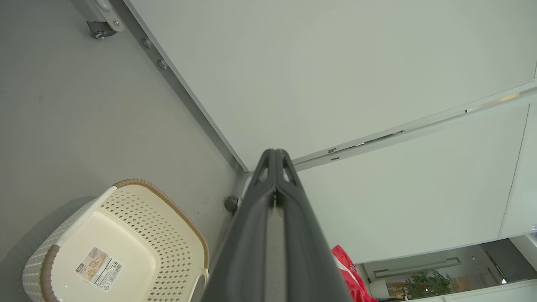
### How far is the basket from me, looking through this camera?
Maybe 462 mm.

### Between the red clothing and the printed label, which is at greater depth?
The red clothing, it's more distant.

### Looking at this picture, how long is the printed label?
81 mm.

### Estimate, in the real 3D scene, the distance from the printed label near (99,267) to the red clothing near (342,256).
Somewhere around 644 mm.

